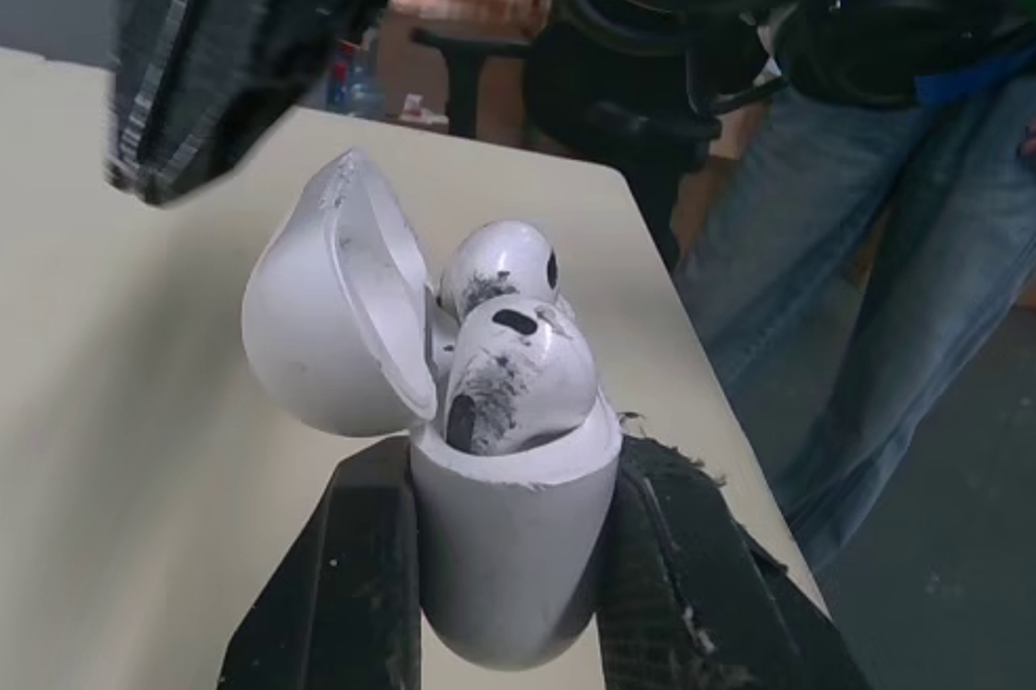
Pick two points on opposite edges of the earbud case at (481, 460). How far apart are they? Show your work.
Real size ≈ 5.0 cm
Edges: (299, 200), (590, 615)
Apparent size = √((590 - 299)² + (615 - 200)²) = 507 px
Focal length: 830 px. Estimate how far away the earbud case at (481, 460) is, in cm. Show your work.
Depth = focal length · real size / apparent size = 830 · 5.0 / 507 = 8.2 cm
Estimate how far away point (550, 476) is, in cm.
7.1
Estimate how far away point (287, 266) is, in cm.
7.7
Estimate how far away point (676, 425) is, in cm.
31.0
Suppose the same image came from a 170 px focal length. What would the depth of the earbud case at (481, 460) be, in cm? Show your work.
Depth = focal length · real size / apparent size = 170 · 5.0 / 507 = 1.7 cm
